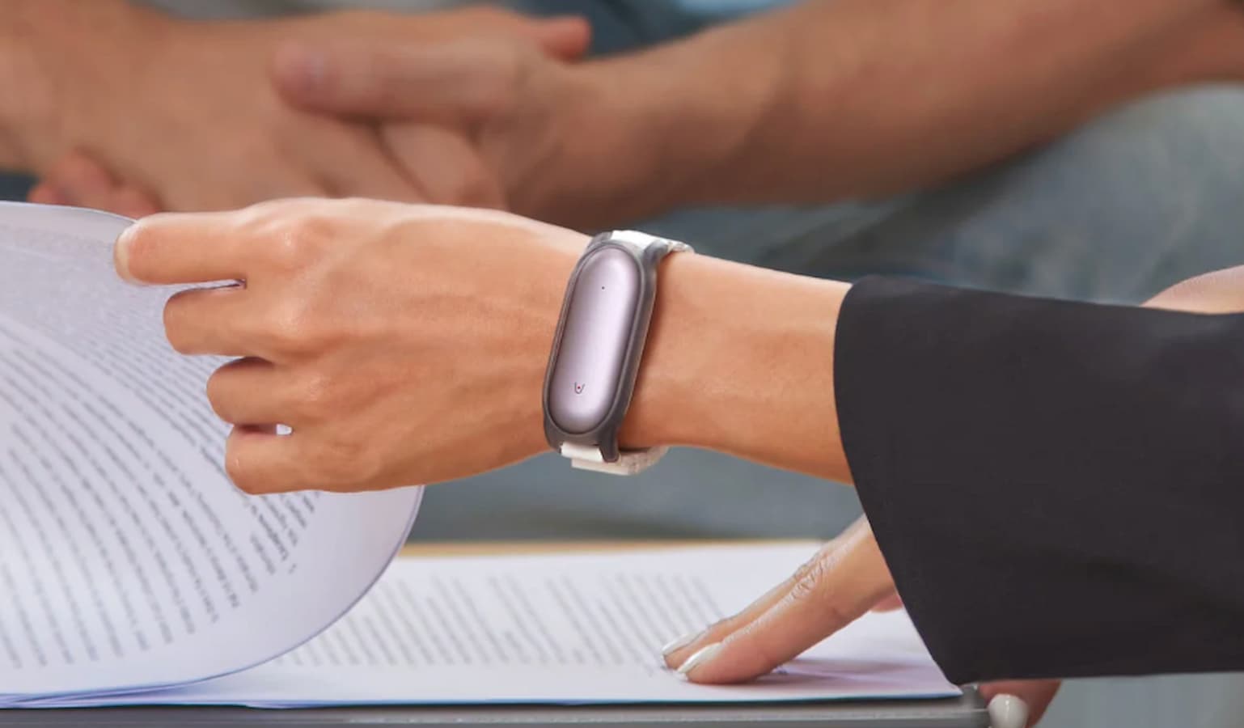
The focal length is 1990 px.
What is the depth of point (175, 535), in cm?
53.1
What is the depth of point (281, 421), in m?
0.506
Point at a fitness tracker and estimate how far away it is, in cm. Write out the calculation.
Location: (603, 350)
Endpoints: (581, 467), (624, 230)
Size in the image = √((624 − 581)² + (467 − 230)²) = 241 px
Actual size ≈ 5.9 cm
Distance from the camera = focal length × actual size ÷ size in the image = 1990 × 5.9 ÷ 241 = 48.7 cm
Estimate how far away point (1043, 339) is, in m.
0.474
